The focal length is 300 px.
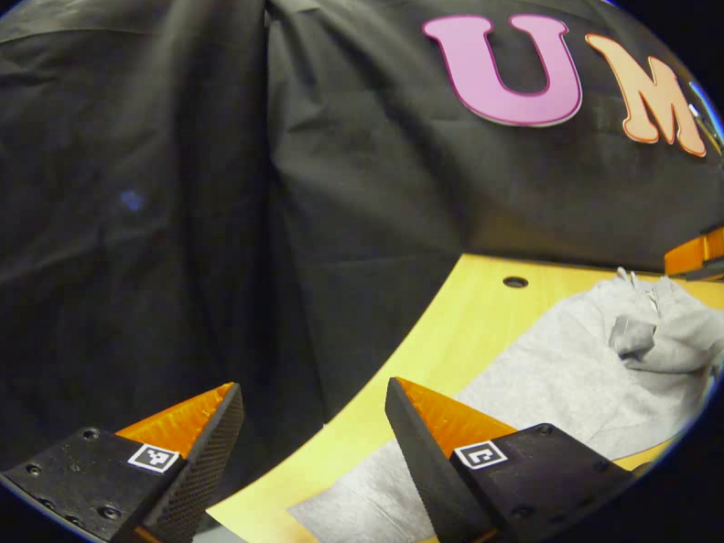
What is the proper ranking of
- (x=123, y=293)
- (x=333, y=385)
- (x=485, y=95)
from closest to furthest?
(x=123, y=293) → (x=485, y=95) → (x=333, y=385)

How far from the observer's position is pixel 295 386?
70.7 cm

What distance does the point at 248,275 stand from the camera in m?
0.510

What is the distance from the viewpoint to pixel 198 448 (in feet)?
0.230

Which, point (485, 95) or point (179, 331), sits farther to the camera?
point (485, 95)

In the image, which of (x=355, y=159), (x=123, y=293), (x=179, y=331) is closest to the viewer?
(x=123, y=293)

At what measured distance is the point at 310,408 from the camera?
805 mm

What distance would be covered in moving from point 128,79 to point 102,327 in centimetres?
37.1

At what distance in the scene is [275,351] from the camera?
0.625 meters

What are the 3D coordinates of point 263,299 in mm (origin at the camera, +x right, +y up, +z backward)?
(-200, -68, -570)

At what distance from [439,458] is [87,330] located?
1.199 feet

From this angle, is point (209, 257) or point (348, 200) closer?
point (209, 257)

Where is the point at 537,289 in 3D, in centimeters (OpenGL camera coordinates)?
(34.6, -4.4, -49.9)

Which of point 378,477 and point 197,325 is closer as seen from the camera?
point 378,477

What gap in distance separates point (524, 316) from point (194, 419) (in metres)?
0.473

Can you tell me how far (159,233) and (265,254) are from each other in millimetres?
277

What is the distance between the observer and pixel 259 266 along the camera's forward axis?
548 mm

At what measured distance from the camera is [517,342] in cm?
35.7

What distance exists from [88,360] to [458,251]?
0.709 meters

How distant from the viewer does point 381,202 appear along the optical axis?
2.052 ft

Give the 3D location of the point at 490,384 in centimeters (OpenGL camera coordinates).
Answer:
(15.3, -14.6, -29.4)

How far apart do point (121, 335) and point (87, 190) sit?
20.8cm

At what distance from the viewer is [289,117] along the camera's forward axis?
22.01 inches
